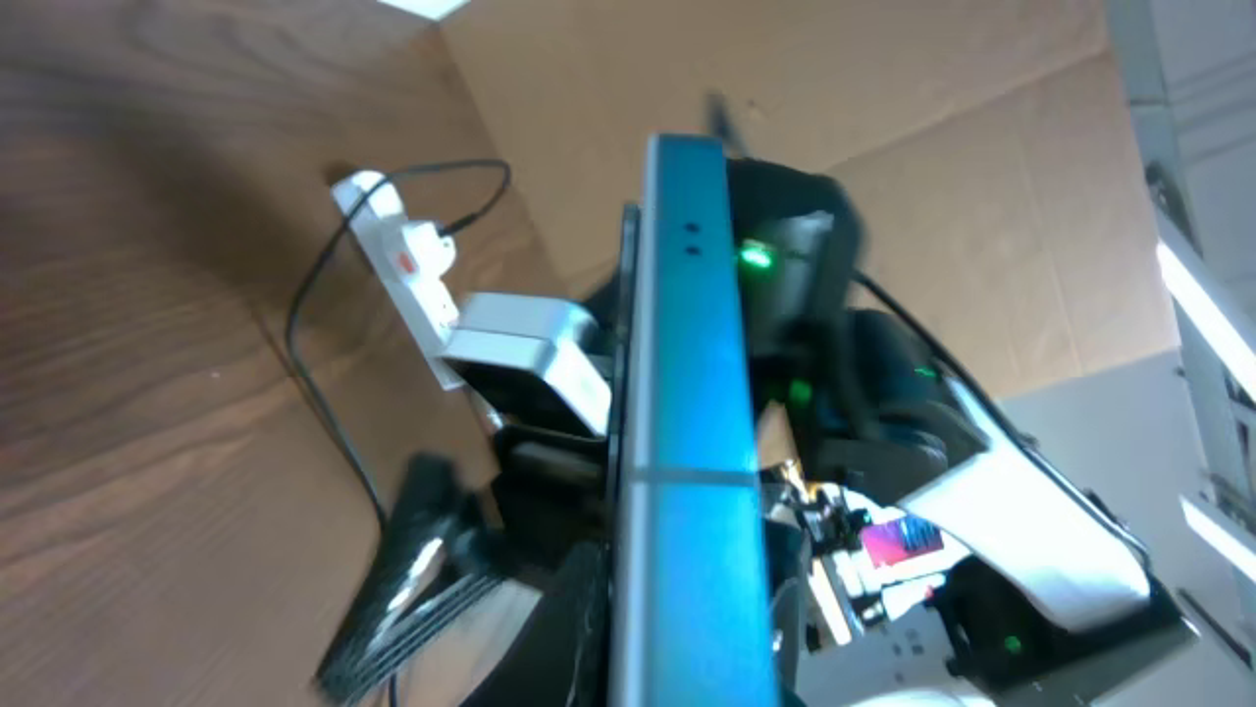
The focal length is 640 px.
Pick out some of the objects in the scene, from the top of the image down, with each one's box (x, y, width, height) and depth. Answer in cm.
- cardboard sheet: [444, 0, 732, 395]; 83.2 cm
- white power strip: [332, 171, 131, 220]; 55.0 cm

